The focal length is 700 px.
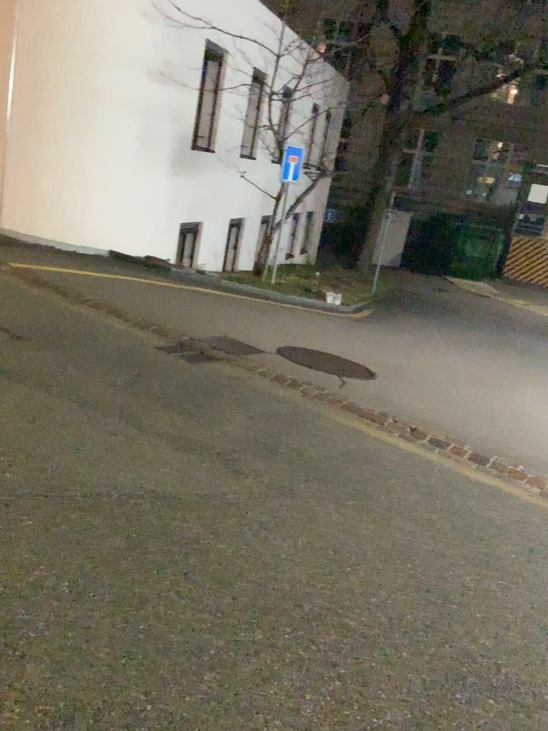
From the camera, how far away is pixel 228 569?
2.95 meters

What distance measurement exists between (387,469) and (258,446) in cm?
85

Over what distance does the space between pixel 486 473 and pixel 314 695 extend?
2803mm

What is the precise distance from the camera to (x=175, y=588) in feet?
8.97

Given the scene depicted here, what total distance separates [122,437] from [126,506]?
784 mm

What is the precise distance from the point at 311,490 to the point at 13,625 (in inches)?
75.2

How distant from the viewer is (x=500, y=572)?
3.46 m

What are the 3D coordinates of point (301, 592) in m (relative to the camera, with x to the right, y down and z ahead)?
(0.11, 0.93, 2.90)

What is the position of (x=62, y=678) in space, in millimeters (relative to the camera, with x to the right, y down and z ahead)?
(-649, 963, 2163)

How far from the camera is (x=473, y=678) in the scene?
8.60ft

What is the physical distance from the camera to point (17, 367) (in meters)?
4.63

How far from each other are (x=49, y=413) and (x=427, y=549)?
222 centimetres

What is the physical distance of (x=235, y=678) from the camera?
2.34 m

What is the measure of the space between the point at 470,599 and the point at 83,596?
169 centimetres

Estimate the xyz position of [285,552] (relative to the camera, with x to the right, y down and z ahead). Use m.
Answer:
(0.05, 0.85, 3.18)

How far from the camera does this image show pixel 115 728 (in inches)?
80.1

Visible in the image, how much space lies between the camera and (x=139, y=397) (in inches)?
184

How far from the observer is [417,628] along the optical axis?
2.84 m
